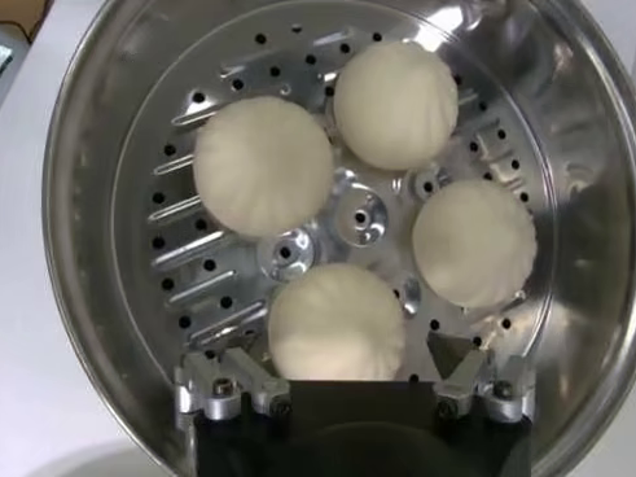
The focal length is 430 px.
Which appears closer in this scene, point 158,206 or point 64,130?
point 64,130

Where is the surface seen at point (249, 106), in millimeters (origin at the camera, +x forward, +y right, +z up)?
(209, -33, 64)

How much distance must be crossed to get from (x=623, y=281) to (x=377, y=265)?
0.130 m

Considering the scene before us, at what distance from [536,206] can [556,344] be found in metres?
0.089

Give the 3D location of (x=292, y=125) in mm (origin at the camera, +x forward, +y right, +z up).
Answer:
(209, -13, 56)

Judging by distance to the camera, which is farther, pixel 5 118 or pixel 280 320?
pixel 5 118

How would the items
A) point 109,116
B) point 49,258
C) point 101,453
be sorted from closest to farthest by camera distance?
point 49,258
point 109,116
point 101,453

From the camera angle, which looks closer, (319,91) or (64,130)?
(64,130)

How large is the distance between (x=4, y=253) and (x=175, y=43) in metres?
0.250

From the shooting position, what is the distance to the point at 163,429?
19.0cm

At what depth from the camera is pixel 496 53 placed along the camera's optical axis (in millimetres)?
269

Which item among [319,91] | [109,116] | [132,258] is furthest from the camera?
[319,91]

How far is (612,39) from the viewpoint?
494 mm

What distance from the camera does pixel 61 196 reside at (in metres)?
0.168

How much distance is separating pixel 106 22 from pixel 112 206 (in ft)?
0.276

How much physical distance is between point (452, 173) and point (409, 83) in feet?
0.237

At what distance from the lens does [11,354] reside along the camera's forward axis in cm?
34.6

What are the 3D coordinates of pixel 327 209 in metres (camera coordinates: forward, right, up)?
(0.254, 0.006, 0.017)

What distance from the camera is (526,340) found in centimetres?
26.4

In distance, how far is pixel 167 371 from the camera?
0.719 feet

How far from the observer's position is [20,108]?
36.9cm

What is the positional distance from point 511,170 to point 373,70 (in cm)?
11.8

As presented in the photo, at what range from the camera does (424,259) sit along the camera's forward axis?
0.245m
